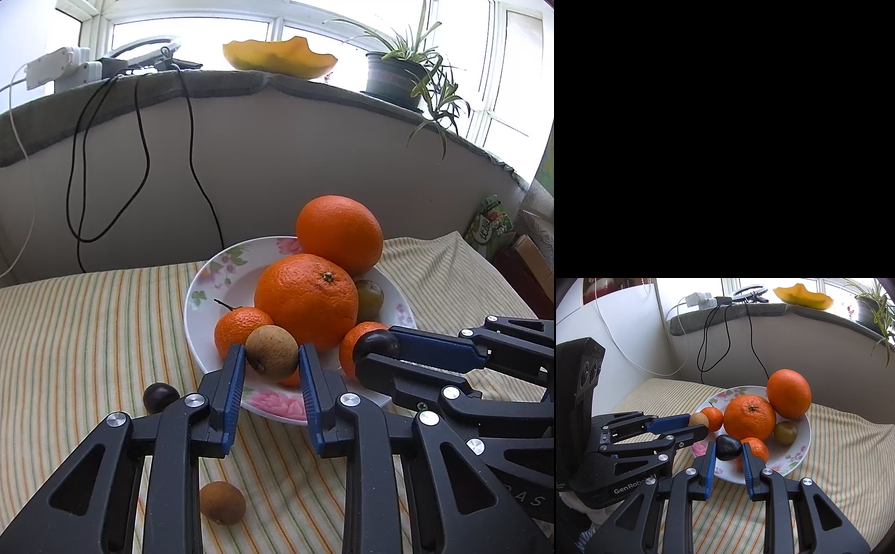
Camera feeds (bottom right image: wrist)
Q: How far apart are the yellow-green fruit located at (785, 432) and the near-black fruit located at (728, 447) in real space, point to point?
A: 3.4 inches.
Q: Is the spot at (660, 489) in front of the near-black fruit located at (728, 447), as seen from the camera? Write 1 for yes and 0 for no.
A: 1
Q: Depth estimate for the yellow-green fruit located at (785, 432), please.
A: 6.1 inches.
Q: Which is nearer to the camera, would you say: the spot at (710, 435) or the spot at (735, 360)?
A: The spot at (710, 435).
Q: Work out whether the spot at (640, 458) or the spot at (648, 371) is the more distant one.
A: The spot at (648, 371).
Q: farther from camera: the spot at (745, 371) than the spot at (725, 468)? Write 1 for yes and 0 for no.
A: 1
